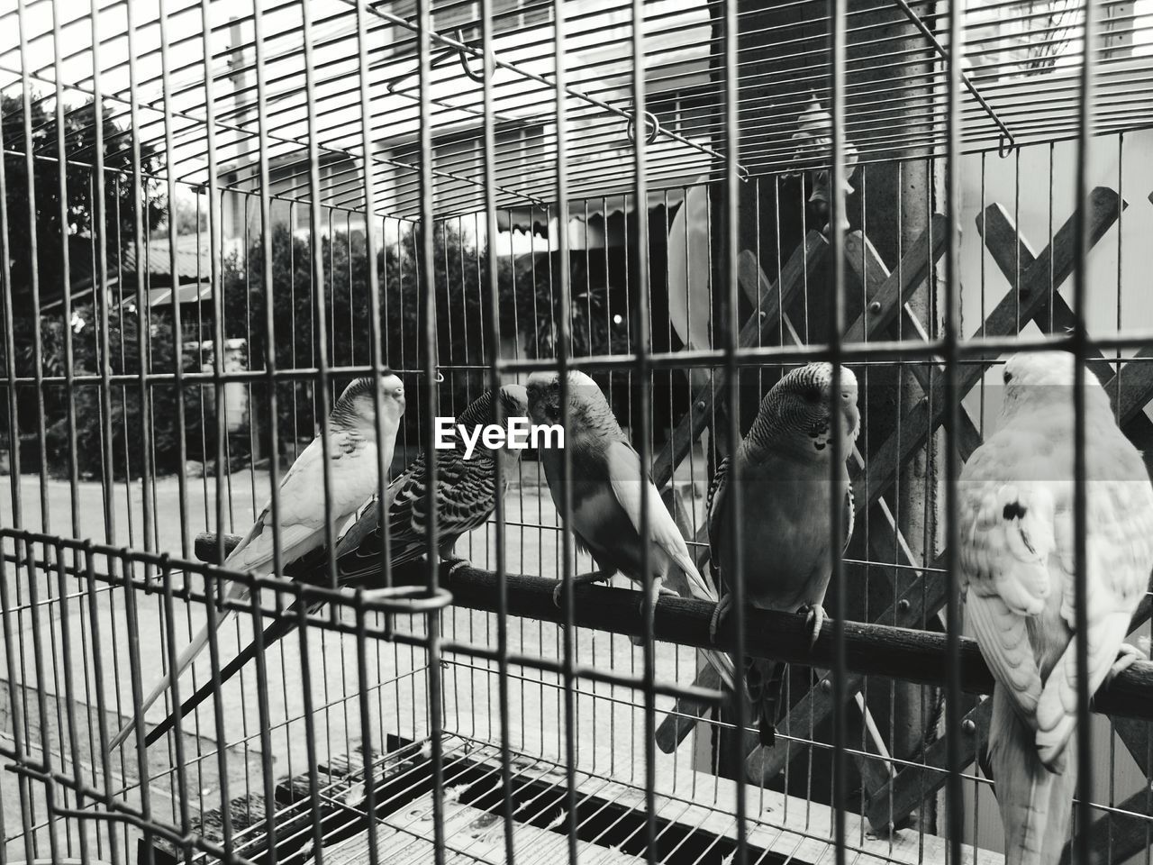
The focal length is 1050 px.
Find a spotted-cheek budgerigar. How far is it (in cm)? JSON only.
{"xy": [785, 512], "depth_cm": 40.5}
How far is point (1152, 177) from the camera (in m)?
0.506
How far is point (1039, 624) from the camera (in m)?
0.304
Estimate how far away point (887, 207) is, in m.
0.560
